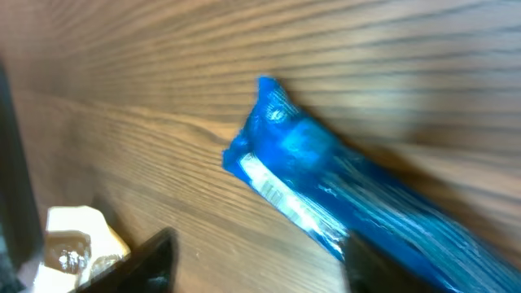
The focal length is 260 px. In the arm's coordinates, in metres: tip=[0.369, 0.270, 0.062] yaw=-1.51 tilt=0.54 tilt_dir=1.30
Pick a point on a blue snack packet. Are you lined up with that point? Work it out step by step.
Blue snack packet: pixel (335, 194)
Where the gripper would land: (298, 199)
Error right in the image: about 0.016 m
Error up in the image: about 0.006 m
Image right, in the arm's axes = (cos(yaw), sin(yaw)) = (cos(-1.51), sin(-1.51)) = (0.061, -0.998)
Image up, in the arm's axes = (-sin(yaw), cos(yaw)) = (0.998, 0.061)
Move = error right * image right + error up * image up = 0.016 * (0.061, -0.998) + 0.006 * (0.998, 0.061) = (0.007, -0.016) m
Target = tip + move = (0.369, 0.270) + (0.007, -0.016) = (0.376, 0.254) m
Distance to move = sqrt(0.007^2 + (-0.016)^2) = 0.017 m
Lined up (within 0.02 m)? 0.017 < 0.02, so yes
